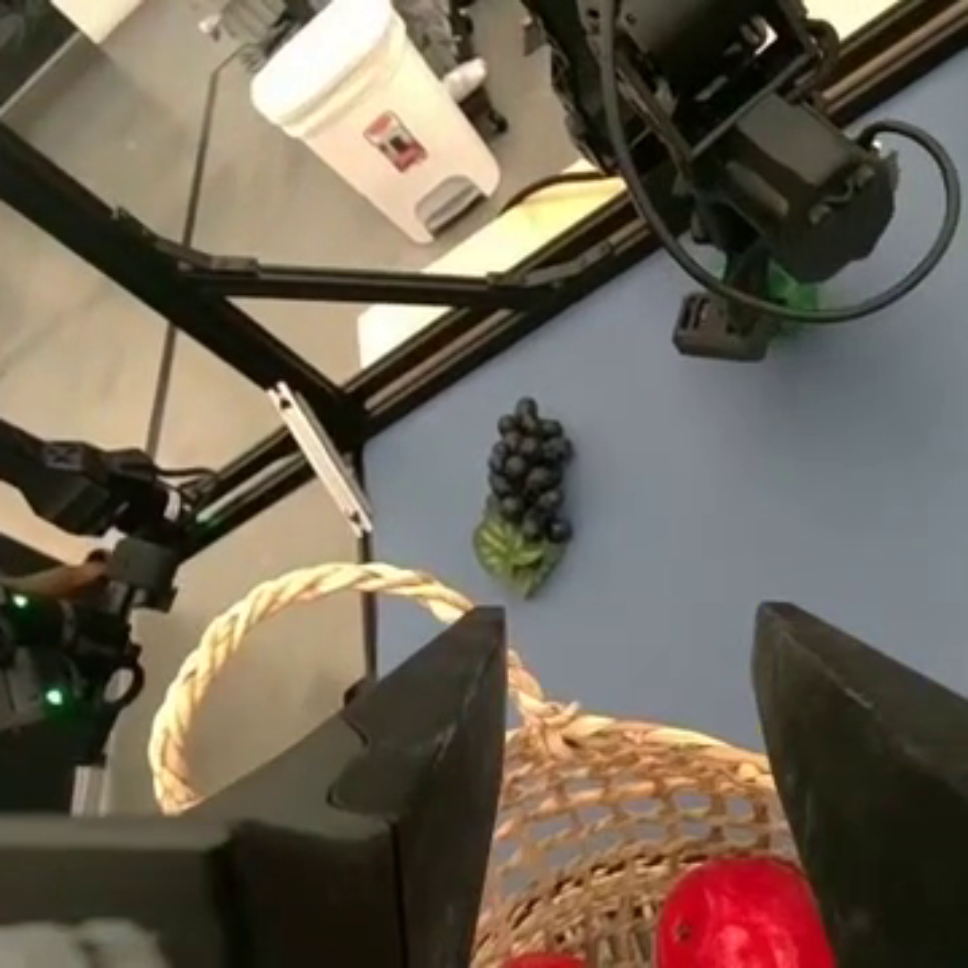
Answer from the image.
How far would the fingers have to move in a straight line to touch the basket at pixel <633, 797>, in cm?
33.9 cm.
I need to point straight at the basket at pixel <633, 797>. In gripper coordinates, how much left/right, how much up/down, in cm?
Right by 3.2 cm; down by 23.2 cm.
